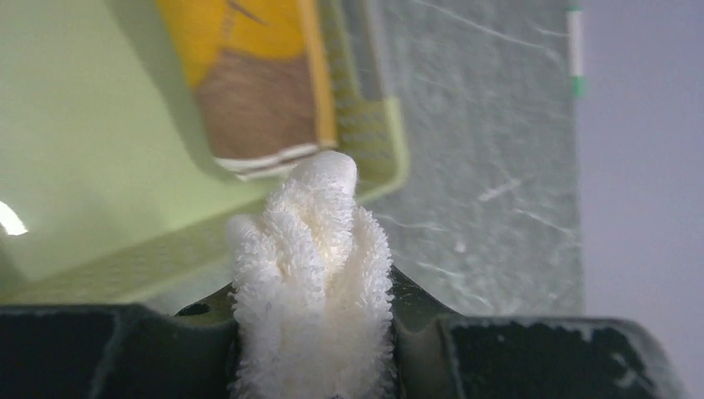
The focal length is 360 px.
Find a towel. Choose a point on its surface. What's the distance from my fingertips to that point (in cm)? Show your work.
Where the fingertips would meet: pixel (336, 244), depth ~ 14.9 cm
Towel: pixel (311, 284), depth ~ 8.3 cm
Forward = object depth - fingertip depth = 8.3 - 14.9 = -6.6 cm
Right of the fingertips ~ -0.3 cm
Down from the fingertips ~ 0.2 cm
Total distance = sqrt(forward**2 + right**2 + down**2) = sqrt((-6.6)**2 + (-0.3)**2 + 0.2**2) = 6.6 cm
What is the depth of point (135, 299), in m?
0.19
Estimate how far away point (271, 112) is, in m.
0.23
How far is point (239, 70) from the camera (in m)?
0.21
